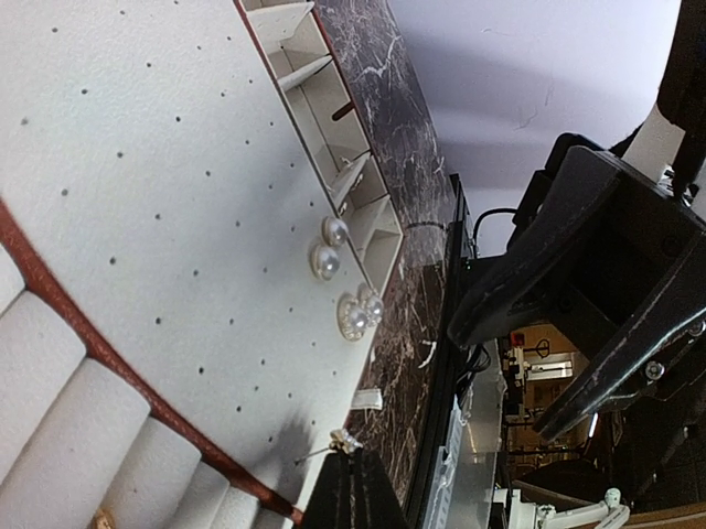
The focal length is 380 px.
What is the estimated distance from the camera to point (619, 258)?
4.38 inches

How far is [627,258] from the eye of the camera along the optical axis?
10.8 cm

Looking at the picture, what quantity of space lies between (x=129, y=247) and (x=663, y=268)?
14.8 centimetres

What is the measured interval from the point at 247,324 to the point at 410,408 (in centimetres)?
19.4

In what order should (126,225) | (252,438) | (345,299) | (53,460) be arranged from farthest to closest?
(345,299), (252,438), (126,225), (53,460)

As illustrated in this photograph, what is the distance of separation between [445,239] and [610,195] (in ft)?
1.019

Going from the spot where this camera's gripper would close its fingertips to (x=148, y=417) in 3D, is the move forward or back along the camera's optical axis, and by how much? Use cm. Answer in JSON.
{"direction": "back", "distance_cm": 3.3}

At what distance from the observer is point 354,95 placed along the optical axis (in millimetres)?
230

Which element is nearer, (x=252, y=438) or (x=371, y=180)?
(x=252, y=438)

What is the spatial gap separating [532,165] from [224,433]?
570mm

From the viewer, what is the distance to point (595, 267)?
121mm

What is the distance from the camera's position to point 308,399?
0.104 metres

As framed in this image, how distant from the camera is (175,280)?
7.0 centimetres

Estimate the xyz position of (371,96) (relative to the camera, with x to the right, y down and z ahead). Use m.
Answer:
(0.020, -0.124, 0.258)

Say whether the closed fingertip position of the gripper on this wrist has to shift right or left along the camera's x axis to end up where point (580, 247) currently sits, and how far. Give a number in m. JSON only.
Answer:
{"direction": "right", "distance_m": 0.074}

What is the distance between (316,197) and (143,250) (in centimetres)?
6.8

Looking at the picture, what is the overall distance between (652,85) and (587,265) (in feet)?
1.603

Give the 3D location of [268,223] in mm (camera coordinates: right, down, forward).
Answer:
(-20, -11, 100)

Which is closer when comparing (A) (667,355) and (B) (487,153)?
(A) (667,355)

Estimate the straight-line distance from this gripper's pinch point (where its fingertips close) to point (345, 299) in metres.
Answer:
0.058

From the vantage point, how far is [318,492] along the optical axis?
71mm

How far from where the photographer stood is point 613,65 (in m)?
0.375

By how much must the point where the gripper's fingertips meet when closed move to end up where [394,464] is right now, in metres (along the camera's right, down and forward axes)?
(0.029, 0.069, 0.118)

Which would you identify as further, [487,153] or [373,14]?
[487,153]

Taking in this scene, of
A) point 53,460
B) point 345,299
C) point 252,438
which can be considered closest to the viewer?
point 53,460

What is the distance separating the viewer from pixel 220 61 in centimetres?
8.8

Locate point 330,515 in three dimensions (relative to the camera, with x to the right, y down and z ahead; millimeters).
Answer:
(-3, 49, 63)
